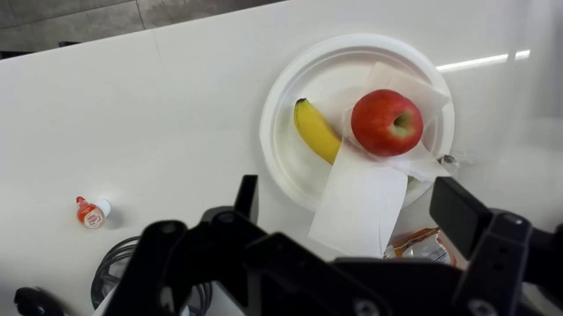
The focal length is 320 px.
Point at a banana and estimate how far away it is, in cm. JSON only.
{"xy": [318, 131], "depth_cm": 36.5}
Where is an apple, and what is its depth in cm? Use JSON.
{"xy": [387, 123], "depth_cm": 32.1}
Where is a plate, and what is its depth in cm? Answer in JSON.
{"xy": [268, 125], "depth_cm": 38.0}
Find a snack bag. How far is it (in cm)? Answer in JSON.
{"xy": [424, 250], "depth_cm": 39.1}
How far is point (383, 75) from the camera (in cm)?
36.8
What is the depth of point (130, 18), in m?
1.18
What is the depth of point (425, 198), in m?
0.42
